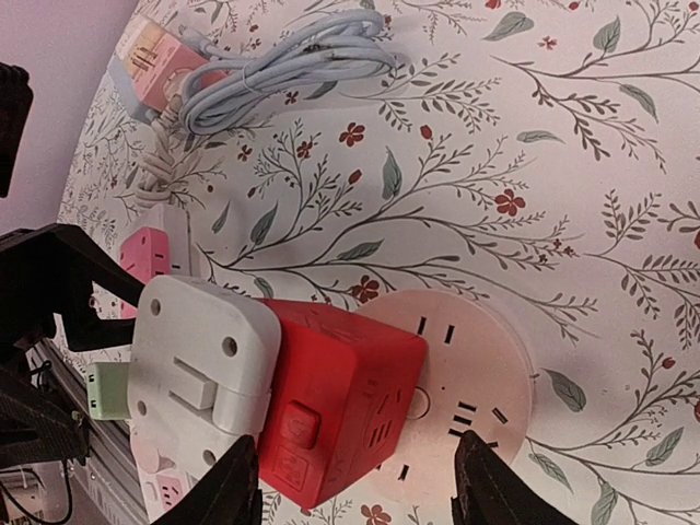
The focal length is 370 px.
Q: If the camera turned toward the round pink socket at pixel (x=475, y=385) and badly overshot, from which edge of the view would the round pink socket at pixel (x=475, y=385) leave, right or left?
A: left
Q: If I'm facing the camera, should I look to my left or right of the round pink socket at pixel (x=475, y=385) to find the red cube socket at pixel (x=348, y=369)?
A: right
